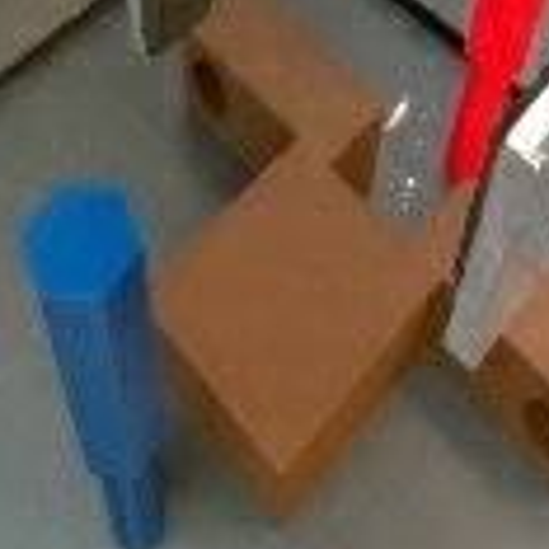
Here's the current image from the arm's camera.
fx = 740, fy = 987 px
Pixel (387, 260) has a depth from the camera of 22.5 centimeters.
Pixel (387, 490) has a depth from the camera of 22.3 centimeters.
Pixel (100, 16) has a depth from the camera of 31.7 centimeters.
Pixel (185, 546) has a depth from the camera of 21.2 centimeters.
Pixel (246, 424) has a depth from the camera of 19.8 centimeters.
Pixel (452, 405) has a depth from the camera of 23.7 centimeters.
